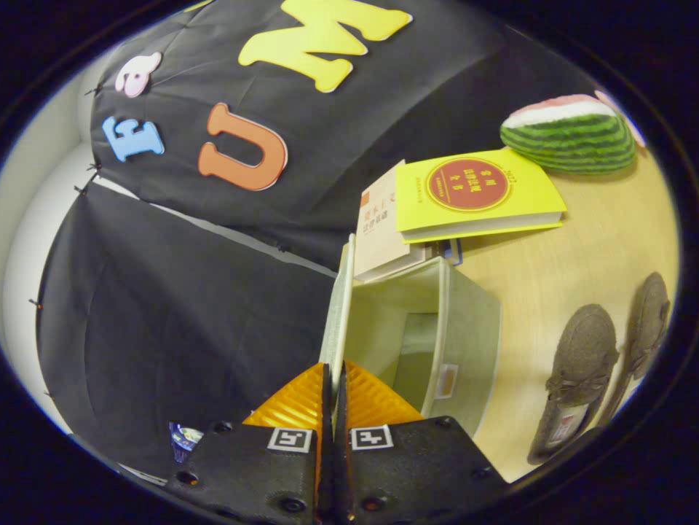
Can you tell how far the point at column 261, row 251 is from the camera? [centimeters]
100.8 centimetres
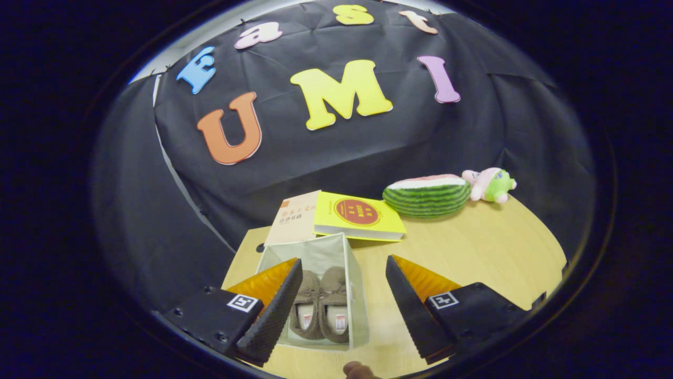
Can you tell how far the point at column 261, row 135 is from the camera? [centimeters]
60.8 centimetres
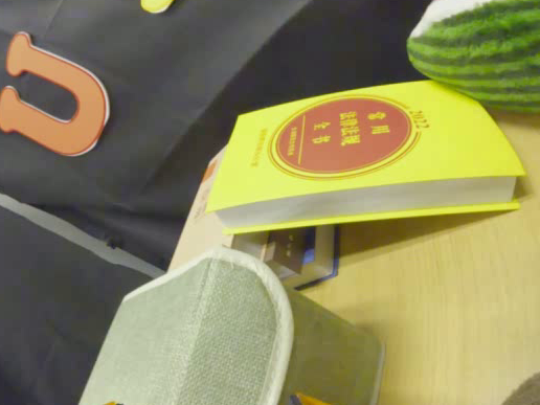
Can you tell how far the point at column 194, row 332 is from the camera? [centimeters]
13.7 centimetres
